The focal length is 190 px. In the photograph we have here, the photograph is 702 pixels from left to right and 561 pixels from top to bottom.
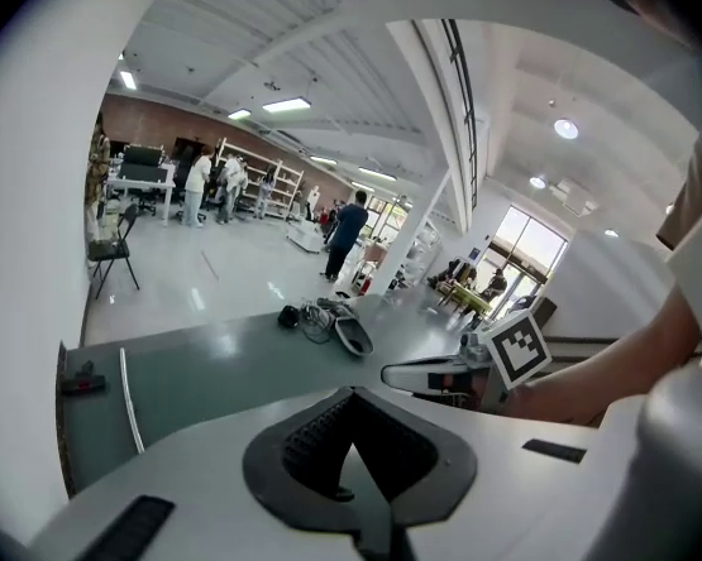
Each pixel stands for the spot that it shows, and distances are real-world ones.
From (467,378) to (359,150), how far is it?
17.935ft

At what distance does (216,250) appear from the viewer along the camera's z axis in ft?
9.111

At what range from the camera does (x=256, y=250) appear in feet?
11.389

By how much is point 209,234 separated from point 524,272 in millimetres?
9447

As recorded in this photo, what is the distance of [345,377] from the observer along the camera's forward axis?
1350mm

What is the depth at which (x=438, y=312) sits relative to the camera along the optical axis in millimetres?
4111

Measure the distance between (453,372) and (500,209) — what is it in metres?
8.436

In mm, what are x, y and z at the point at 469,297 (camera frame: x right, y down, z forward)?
(3010, 398, 4384)

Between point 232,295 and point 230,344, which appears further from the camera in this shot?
point 232,295

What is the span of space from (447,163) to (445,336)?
275.8 cm

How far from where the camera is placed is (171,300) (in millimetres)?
1498

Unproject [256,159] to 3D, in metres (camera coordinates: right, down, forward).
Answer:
(-2.860, -3.736, 5.009)

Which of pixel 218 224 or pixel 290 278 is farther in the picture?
pixel 218 224

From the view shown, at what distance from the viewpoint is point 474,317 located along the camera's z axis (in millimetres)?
4543

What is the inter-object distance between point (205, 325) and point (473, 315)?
19.962ft

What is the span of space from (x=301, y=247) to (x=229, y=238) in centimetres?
183.5

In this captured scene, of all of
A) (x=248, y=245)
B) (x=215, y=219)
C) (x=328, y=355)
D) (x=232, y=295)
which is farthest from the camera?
(x=215, y=219)

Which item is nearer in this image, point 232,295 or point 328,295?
point 232,295

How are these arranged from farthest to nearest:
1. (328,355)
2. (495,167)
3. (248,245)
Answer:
(495,167), (248,245), (328,355)

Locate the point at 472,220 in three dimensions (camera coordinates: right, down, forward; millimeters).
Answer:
(4576, -2331, 6447)

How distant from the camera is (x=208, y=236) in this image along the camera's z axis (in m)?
3.095

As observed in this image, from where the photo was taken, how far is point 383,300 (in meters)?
3.269

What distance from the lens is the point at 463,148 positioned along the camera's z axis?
232.8 centimetres
